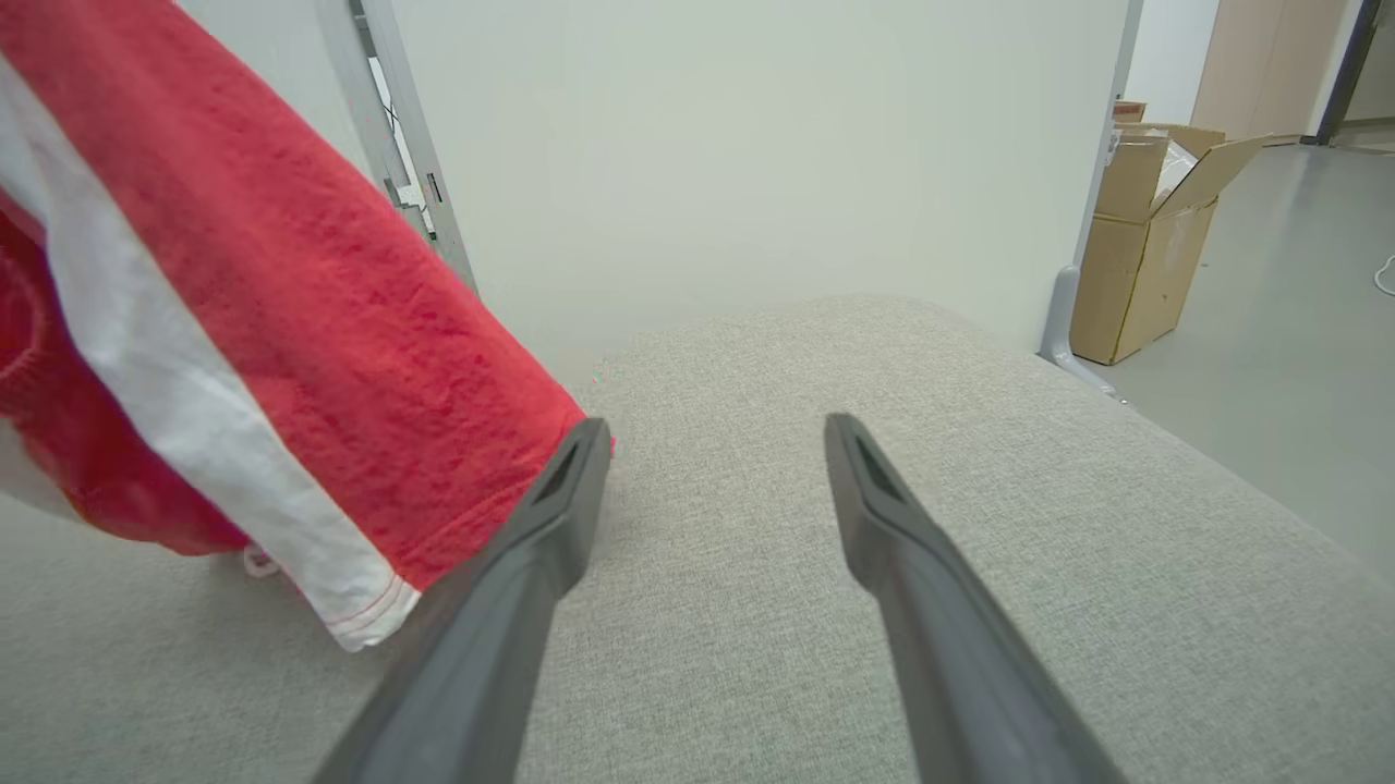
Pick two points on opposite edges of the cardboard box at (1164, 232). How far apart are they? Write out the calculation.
True size ≈ 43.7 cm
Endpoints: (1133, 352), (1192, 128)
Apparent size = sqrt((1192 - 1133)^2 + (352 - 128)^2) = 232 px
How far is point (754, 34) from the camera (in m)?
0.67
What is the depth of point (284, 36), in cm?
58.2
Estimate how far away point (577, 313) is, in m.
0.79
